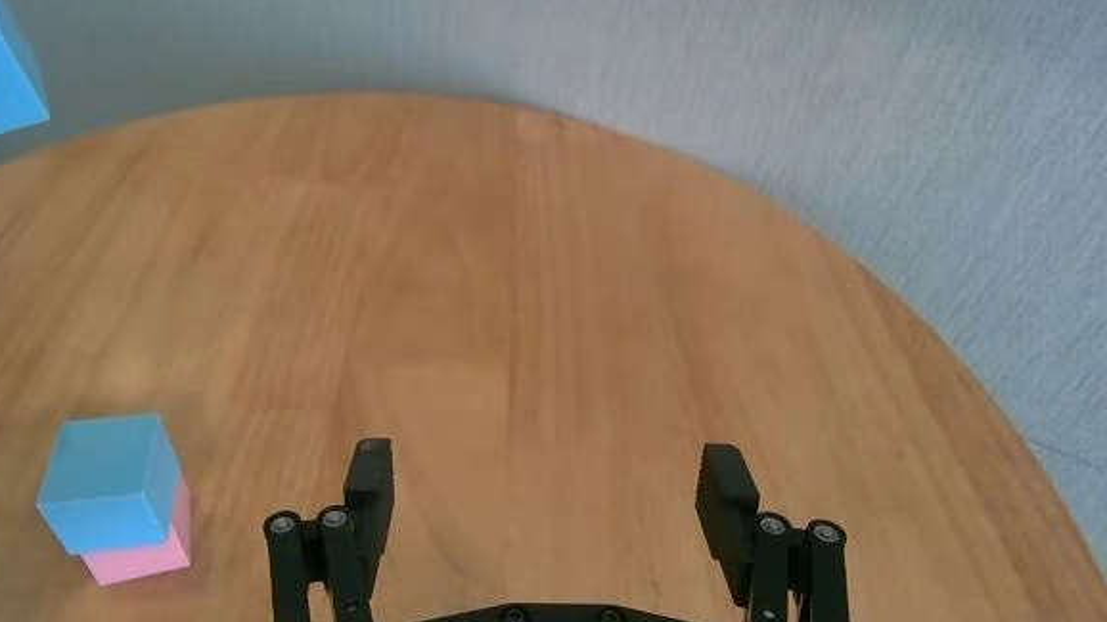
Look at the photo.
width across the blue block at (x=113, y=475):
4.2 centimetres
